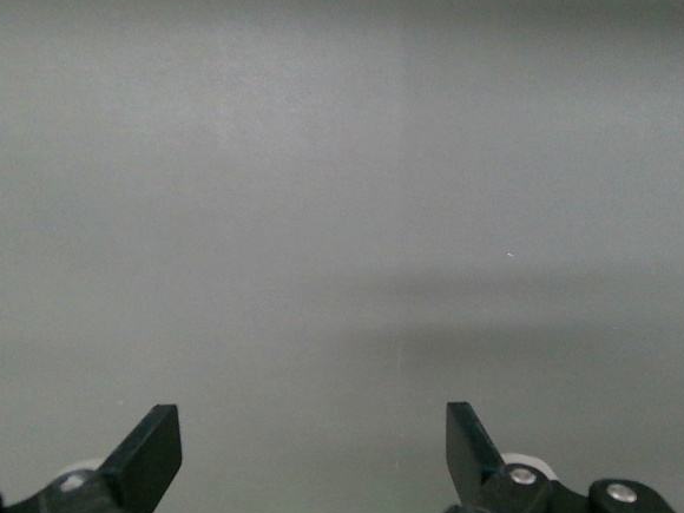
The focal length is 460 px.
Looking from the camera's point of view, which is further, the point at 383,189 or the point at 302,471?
the point at 302,471

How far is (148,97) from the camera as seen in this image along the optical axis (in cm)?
54.6

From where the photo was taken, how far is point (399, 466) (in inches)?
25.11

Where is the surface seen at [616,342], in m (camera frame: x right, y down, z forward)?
(0.364, 0.114, 0.600)

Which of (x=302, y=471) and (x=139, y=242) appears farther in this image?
(x=302, y=471)

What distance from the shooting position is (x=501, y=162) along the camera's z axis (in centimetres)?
55.7

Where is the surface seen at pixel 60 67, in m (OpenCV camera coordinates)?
(-0.334, -0.224, 0.540)

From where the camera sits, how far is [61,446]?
0.636 metres

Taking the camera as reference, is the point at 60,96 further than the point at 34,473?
No

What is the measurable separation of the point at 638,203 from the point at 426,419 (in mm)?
390

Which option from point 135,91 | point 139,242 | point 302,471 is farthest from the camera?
point 302,471

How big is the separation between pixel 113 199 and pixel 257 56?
251 millimetres

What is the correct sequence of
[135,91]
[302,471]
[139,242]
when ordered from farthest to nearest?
1. [302,471]
2. [139,242]
3. [135,91]

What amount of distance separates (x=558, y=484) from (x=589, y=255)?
54.1cm

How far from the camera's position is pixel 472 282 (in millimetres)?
586

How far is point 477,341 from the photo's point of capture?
601mm

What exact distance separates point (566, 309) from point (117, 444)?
0.640 metres

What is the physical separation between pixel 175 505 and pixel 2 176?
50.1 cm

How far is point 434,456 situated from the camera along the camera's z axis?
63.5 centimetres

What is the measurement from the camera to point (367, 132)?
1.811ft

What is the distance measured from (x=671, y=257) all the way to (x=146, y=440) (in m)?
0.659

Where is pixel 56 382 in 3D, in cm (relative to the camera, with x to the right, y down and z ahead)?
(-39.0, 17.2, 61.7)

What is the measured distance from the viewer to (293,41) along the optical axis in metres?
0.533
